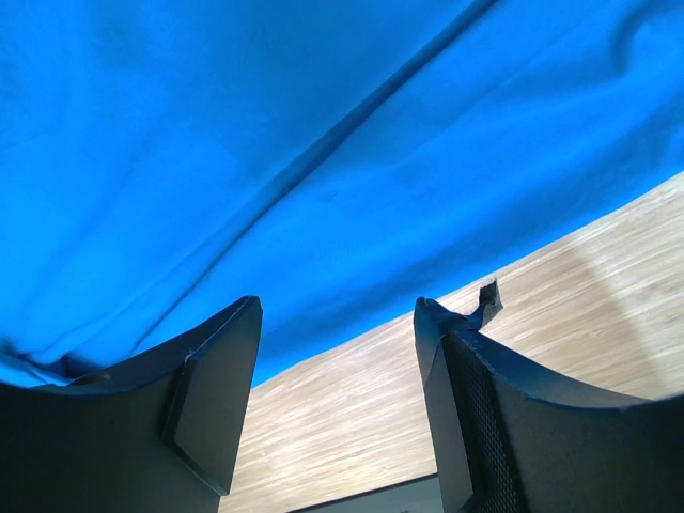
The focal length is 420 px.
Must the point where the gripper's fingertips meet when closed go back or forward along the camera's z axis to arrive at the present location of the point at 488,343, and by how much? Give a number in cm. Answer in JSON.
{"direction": "back", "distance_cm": 4.6}

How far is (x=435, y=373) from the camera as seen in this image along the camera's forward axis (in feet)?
0.402

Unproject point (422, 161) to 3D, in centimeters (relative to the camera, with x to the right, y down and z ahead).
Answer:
(3.3, -4.0, 17.6)

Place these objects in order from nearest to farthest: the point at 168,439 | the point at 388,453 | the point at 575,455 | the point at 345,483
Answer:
the point at 575,455 → the point at 168,439 → the point at 388,453 → the point at 345,483

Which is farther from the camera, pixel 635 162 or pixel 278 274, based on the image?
pixel 278 274

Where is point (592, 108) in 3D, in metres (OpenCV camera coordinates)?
(0.093, -0.055, 0.154)

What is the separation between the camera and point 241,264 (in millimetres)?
227

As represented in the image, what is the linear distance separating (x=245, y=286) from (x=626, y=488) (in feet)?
0.691

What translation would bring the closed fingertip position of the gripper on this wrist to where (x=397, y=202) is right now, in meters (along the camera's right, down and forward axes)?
(0.027, -0.042, 0.041)

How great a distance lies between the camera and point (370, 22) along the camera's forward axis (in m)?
0.147

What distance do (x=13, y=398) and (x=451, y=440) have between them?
0.092m

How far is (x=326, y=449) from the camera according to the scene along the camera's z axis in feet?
1.182

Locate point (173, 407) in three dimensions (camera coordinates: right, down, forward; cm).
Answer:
(-3.1, 2.7, 7.5)

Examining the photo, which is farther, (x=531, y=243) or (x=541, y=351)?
(x=541, y=351)

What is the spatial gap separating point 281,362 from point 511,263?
15.1cm

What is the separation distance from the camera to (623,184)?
16.7cm

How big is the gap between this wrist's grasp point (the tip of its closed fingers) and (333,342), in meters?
0.100

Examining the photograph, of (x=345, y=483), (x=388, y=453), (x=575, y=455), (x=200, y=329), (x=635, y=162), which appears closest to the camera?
(x=575, y=455)

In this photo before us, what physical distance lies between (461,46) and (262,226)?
118 millimetres

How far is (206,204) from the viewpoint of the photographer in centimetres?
20.5

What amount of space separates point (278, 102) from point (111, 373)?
0.125 meters

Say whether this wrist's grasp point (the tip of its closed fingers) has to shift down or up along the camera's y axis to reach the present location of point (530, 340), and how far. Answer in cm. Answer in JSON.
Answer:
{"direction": "down", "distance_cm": 3.2}

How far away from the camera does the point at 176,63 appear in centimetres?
16.3

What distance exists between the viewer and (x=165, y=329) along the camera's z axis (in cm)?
26.7

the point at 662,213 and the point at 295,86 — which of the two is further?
the point at 662,213

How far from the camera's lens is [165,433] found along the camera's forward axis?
72 mm

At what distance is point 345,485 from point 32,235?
0.340 metres
